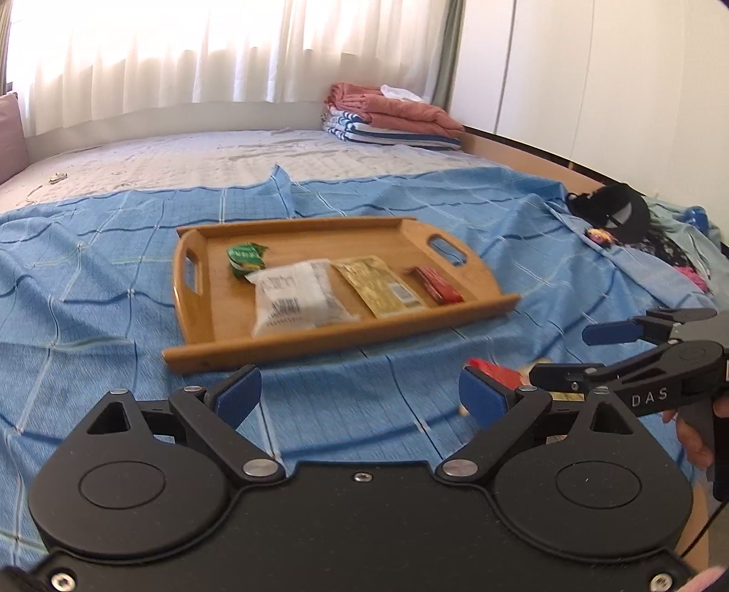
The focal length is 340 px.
> At what distance from the camera does point column 491, row 215 appear (centimetres)? Roughly is fine. Digits only.
69
> Estimate the camera's range to point column 127, row 368. (Unit: centimetres) Roughly is fine. Digits only.
22
> From the camera's viewpoint, is point column 448, row 15 closer in than point column 326, row 388?
Nope.
